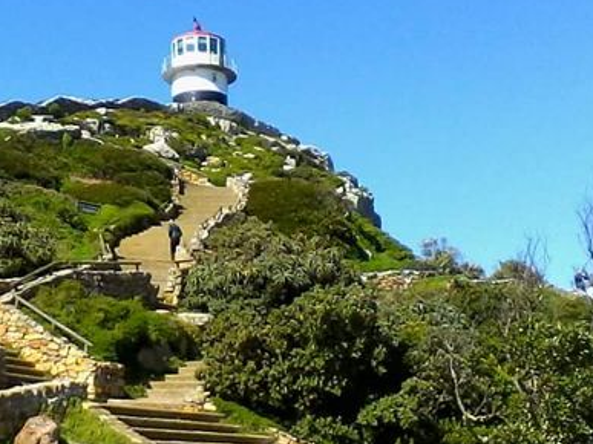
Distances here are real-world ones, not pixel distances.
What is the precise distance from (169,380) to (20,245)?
8221 millimetres

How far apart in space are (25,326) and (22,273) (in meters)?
6.01

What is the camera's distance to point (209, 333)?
2157cm

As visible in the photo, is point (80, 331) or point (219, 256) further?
point (219, 256)

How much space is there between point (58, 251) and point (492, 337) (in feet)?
45.1

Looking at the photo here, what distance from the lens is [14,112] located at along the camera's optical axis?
71736 millimetres

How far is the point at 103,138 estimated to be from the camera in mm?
63669

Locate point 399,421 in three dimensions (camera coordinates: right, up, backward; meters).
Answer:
(1.73, -3.40, -19.29)

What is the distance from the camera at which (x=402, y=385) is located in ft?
66.1

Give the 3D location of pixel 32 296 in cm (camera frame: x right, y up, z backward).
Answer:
(-561, -159, -2344)

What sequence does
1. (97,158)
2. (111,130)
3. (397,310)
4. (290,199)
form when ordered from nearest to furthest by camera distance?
(397,310) → (290,199) → (97,158) → (111,130)

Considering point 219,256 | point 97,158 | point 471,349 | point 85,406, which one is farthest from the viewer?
point 97,158

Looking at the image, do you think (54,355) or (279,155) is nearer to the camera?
(54,355)

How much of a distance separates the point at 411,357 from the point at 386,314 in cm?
245

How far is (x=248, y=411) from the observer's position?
1926 centimetres

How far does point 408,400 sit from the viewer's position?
19.5 meters

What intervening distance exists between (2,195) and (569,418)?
25.7 meters

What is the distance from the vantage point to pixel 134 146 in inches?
2451

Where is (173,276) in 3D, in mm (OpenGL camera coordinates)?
(-3139, -1397, -28486)

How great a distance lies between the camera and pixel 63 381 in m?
17.1

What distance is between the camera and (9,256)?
26478 millimetres

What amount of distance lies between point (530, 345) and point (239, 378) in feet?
26.6

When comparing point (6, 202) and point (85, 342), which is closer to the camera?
point (85, 342)
